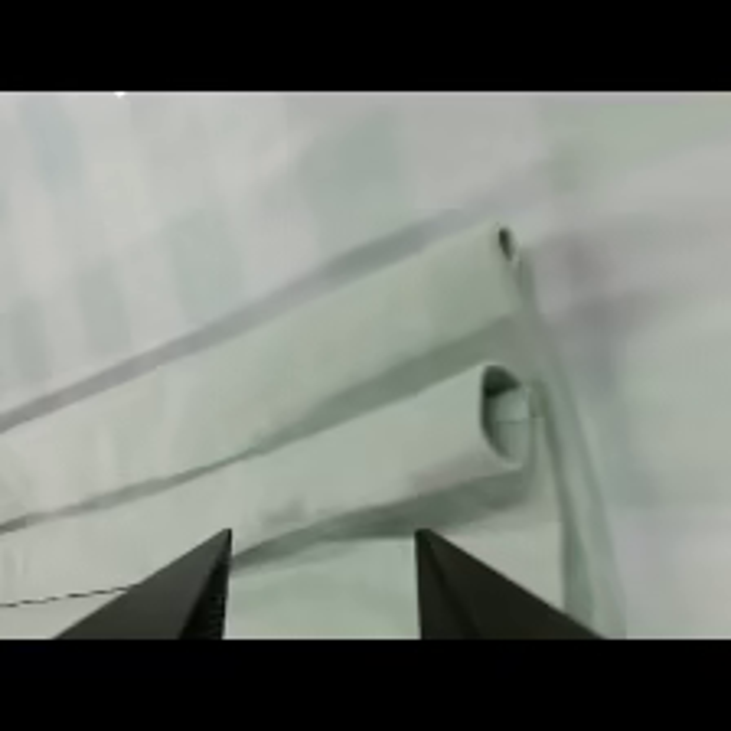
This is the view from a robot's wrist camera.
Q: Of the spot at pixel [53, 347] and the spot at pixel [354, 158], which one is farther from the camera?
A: The spot at pixel [53, 347]
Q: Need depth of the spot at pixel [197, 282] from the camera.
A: 29.0 cm
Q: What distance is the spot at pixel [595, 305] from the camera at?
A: 18.6 cm
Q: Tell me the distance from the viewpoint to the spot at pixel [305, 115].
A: 23.4 cm
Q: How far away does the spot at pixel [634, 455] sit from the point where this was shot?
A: 18.8 cm
